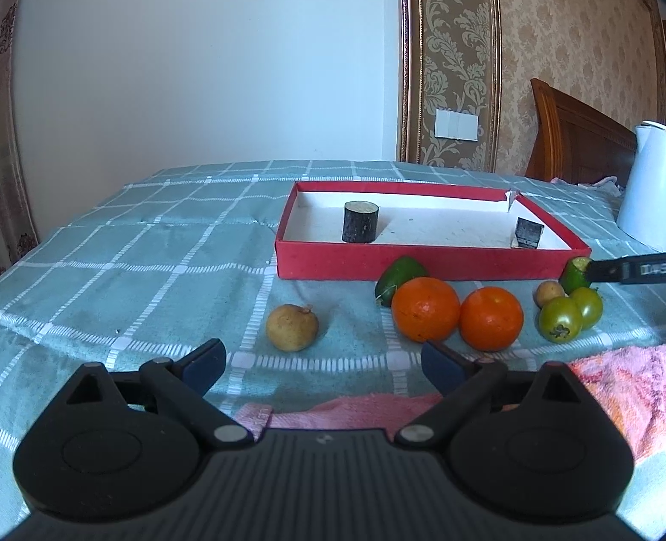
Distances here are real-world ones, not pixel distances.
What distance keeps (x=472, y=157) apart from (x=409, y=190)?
0.722 m

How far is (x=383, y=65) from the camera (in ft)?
2.702

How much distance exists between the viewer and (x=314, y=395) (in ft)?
0.522

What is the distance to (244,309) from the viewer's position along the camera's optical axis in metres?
0.222

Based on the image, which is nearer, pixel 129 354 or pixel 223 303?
pixel 129 354

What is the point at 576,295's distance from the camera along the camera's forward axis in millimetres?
195

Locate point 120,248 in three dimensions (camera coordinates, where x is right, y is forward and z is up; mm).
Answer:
(-239, 300, 23)

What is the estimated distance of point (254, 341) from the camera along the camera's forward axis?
193mm

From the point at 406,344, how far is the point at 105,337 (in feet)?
0.678

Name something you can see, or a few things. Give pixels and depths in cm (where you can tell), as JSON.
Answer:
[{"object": "small brown fruit", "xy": [291, 327], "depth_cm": 17.9}, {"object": "red box", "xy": [431, 264], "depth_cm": 24.7}, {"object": "small tan fruit", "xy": [548, 292]}, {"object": "pink towel", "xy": [623, 392]}, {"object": "wooden headboard", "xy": [580, 136], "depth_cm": 99.7}, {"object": "green avocado-like fruit", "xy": [400, 274]}]

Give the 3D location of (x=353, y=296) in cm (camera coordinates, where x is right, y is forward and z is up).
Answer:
(1.5, 23.7, -2.0)

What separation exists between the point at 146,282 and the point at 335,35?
875mm

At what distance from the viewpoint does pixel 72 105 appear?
2.015 feet

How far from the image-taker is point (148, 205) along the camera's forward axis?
43.3cm

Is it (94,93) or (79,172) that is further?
(79,172)

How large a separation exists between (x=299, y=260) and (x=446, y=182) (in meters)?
0.440

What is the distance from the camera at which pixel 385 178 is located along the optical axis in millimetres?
552

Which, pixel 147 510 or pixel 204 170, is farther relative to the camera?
pixel 204 170
